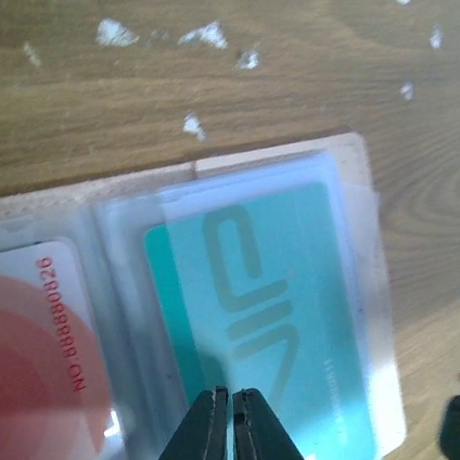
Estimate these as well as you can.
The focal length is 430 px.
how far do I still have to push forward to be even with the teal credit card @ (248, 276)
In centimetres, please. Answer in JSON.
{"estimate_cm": 2.0}

